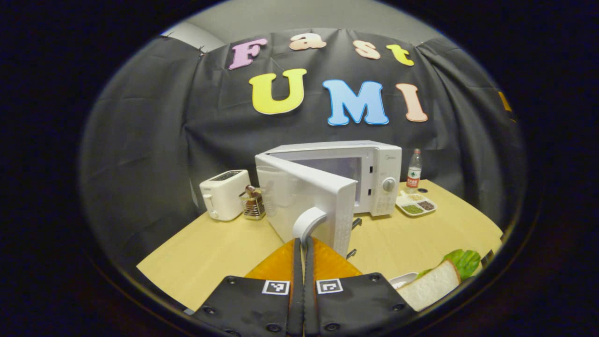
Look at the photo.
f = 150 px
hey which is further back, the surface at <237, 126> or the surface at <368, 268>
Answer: Farther: the surface at <237, 126>
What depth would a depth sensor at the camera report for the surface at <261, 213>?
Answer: Somewhere near 557 mm.
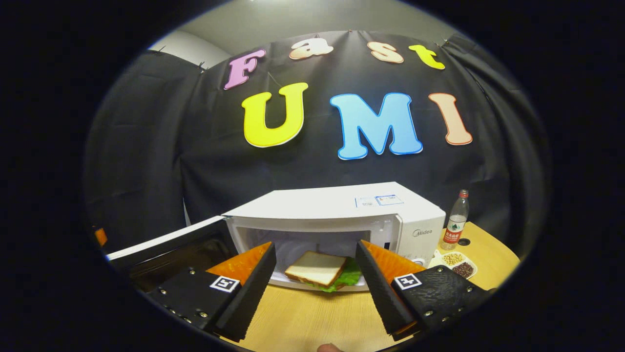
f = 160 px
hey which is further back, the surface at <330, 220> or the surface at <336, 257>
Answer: Farther: the surface at <336, 257>
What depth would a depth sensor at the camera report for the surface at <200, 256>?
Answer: Somewhere near 182 mm.
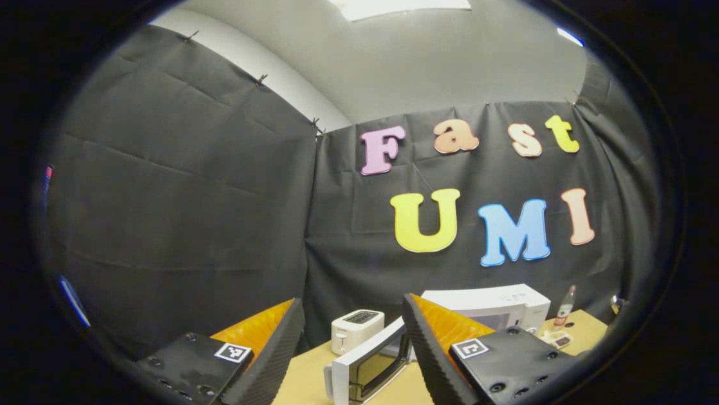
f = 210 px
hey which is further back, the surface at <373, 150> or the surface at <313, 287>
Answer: Farther: the surface at <373, 150>
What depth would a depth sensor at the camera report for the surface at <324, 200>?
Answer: Somewhere near 1245 mm.
